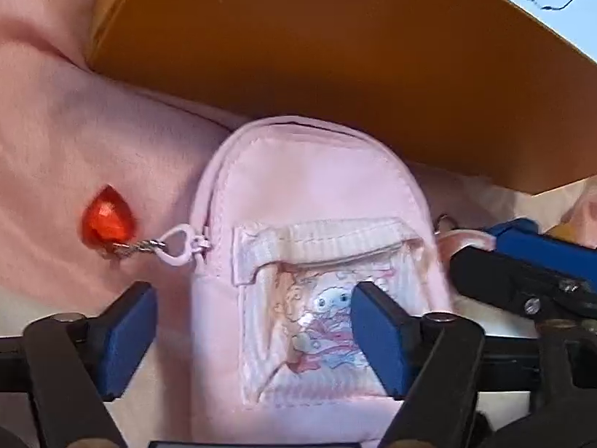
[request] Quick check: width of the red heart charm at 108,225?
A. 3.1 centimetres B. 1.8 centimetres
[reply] B.
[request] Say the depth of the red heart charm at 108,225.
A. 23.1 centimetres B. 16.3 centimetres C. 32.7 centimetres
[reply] B.
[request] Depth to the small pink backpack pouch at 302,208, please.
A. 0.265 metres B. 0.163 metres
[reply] B.
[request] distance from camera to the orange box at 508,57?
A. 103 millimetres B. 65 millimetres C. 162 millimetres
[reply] C.
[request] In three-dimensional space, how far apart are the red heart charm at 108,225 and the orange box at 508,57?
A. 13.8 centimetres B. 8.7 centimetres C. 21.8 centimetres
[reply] A.
